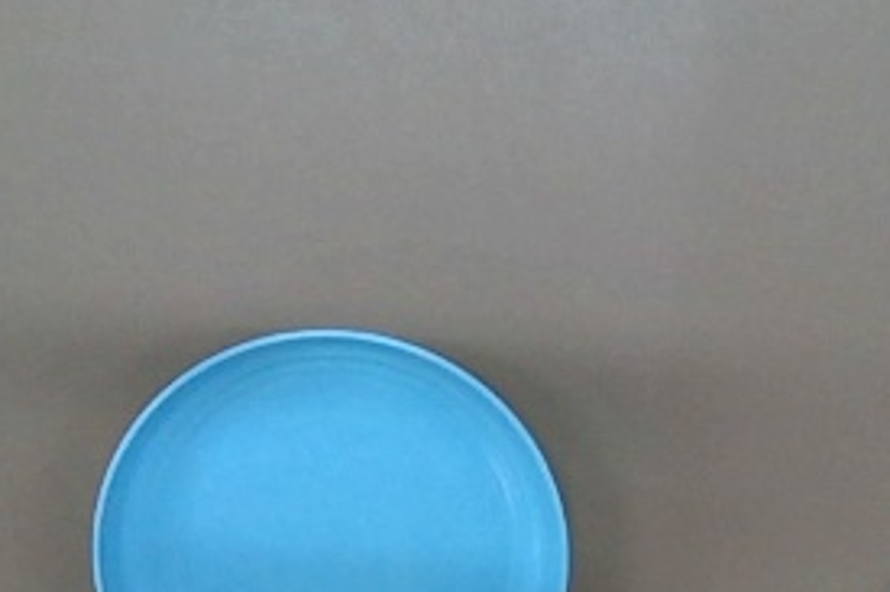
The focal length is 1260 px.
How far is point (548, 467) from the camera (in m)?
0.540
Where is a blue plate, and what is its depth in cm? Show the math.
Location: (334, 528)
Edge pixels: (95, 553), (567, 553)
Size in the image = 567 - 95 = 472 px
True size ~ 19.8 cm
Depth = focal length * true size / size in the image = 1260 * 19.8 / 472 = 52.9 cm
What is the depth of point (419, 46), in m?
0.494
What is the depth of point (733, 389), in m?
0.533
